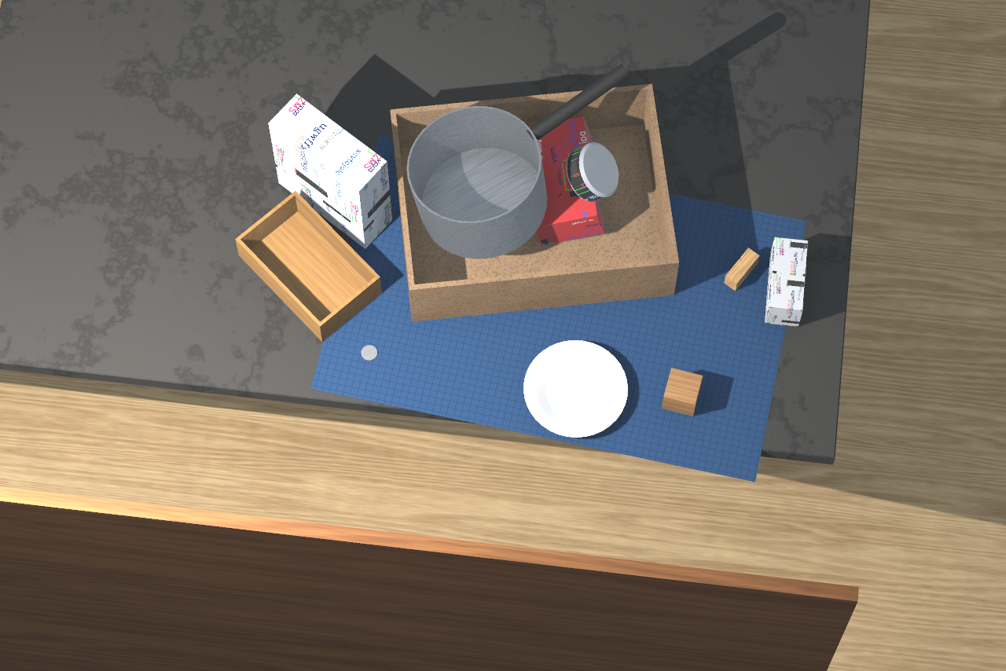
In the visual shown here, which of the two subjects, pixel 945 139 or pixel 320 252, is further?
pixel 945 139

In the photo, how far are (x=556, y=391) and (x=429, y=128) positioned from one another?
0.44m

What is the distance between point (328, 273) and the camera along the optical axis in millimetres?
3964

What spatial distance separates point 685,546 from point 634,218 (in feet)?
2.39

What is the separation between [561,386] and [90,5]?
989 mm

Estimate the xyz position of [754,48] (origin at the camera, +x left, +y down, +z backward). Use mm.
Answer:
(-398, -454, -4120)

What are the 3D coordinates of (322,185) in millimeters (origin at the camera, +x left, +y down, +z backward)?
(269, -225, -3887)

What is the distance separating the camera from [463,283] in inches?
150.84

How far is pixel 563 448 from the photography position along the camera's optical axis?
454.4cm

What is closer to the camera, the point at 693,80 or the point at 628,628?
the point at 628,628

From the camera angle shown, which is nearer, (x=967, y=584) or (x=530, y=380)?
(x=530, y=380)

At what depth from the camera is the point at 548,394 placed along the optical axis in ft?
12.76

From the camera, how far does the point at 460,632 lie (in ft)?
12.35

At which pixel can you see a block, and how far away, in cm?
(741,269), 394.1 cm

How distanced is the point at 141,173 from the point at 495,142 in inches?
21.83

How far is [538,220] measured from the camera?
389.0 cm

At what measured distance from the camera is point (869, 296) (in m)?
4.66

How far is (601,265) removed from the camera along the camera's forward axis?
13.029 ft

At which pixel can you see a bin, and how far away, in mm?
(309, 265), 3969 mm
